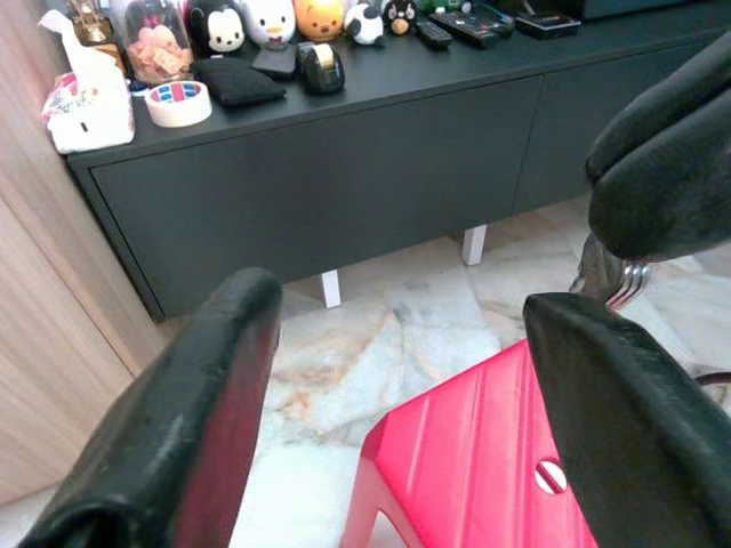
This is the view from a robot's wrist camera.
Who's closer to the camera, point (479, 143) or point (142, 90)?
A: point (142, 90) B: point (479, 143)
A

For the log: distance between point (555, 369) and point (328, 405)?
A: 157.1 cm B: 91.6 cm
B

Can you tell how far point (431, 438) is from the camera?
A: 44.7 cm B: 72.4 cm
A

For point (139, 70) and point (150, 155), which is farther from the camera?
A: point (150, 155) B: point (139, 70)
B

Distance from camera: which is greater, point (328, 405) or point (555, 369)?
A: point (328, 405) B: point (555, 369)
A

